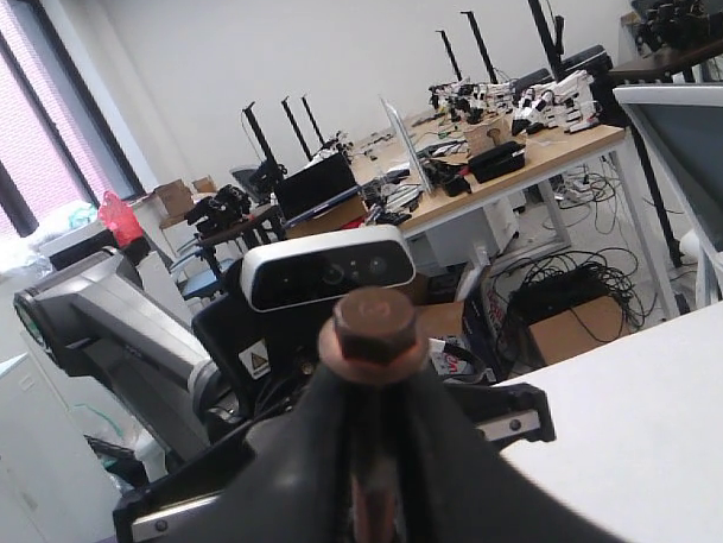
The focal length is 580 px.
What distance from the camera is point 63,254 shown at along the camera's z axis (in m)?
3.21

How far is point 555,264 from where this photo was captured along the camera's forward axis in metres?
2.71

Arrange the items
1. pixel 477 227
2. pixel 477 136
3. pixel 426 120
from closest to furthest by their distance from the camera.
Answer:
1. pixel 477 136
2. pixel 477 227
3. pixel 426 120

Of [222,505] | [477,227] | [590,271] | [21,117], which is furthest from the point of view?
[21,117]

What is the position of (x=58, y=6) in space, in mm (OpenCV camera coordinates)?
(-2149, -1881, 4108)

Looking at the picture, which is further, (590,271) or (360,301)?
(590,271)

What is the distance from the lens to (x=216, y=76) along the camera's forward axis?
181.84 inches

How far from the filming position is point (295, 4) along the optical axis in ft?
14.43

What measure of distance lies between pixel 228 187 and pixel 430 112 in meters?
2.37

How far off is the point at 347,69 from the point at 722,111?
4000 mm

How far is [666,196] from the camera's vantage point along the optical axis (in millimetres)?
2368

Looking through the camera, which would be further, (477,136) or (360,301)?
(477,136)

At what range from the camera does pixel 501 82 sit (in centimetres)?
319.9

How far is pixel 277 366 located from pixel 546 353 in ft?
6.12

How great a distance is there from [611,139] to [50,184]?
11.042 ft

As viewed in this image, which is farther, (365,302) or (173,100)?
(173,100)

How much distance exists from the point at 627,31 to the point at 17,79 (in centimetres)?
446.5

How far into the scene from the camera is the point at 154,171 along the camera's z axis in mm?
4572

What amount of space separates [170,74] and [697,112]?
440.7 cm

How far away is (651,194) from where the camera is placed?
228.6 centimetres

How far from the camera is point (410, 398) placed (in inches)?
3.92

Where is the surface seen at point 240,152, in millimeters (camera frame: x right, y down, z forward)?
(-1011, -993, 4838)

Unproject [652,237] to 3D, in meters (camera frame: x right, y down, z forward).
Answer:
(0.977, -0.116, 1.951)
